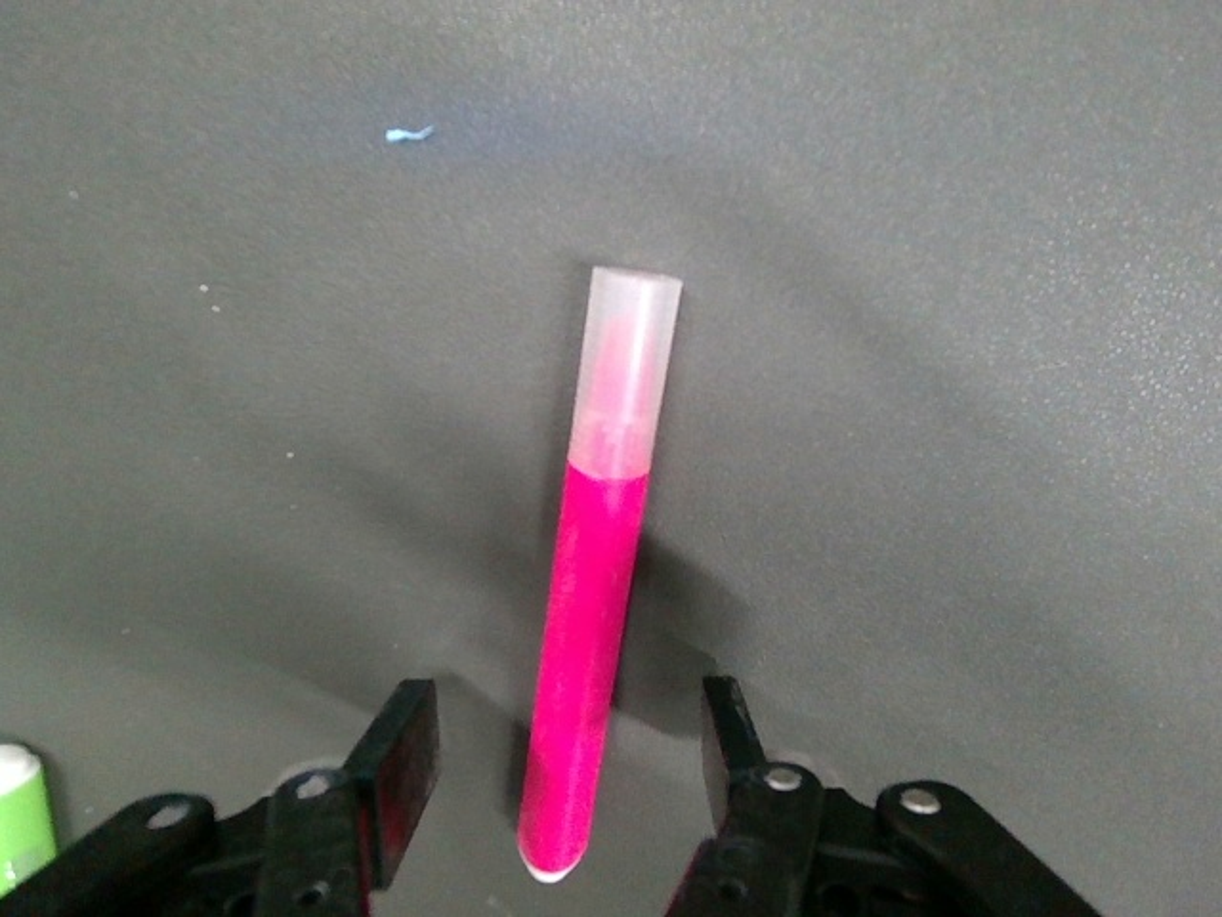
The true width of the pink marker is 15 millimeters.
